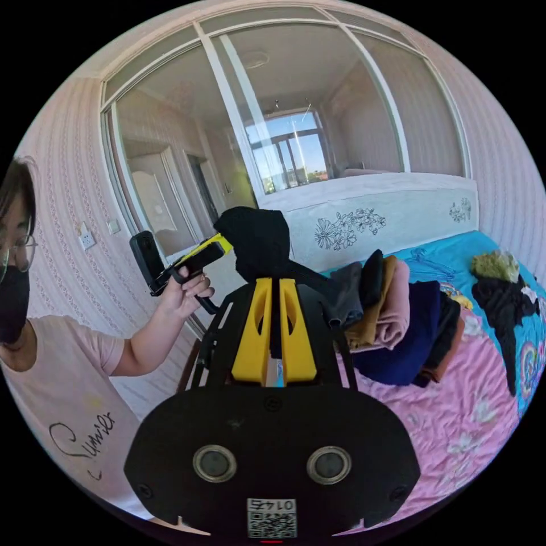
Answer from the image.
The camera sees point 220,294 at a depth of 116.8 cm.
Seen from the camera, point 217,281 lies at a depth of 113.6 cm.
